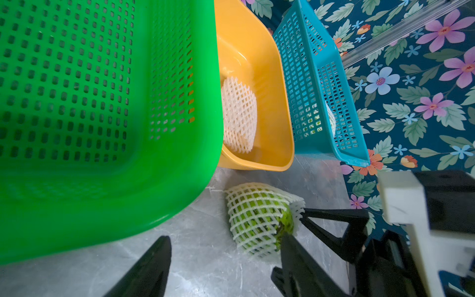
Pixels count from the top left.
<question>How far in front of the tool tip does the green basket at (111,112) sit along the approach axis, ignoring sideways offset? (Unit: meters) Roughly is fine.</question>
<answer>0.10 meters</answer>
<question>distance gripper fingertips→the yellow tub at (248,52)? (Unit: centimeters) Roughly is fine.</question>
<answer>33 centimeters</answer>
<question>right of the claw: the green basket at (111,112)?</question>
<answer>no</answer>
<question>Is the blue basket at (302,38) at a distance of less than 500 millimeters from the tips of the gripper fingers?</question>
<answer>yes</answer>
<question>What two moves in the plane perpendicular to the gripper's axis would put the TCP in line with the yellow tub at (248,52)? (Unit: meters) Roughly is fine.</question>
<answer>0.04 meters to the right, then 0.10 meters up</answer>
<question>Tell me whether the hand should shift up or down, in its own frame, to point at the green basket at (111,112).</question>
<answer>up</answer>
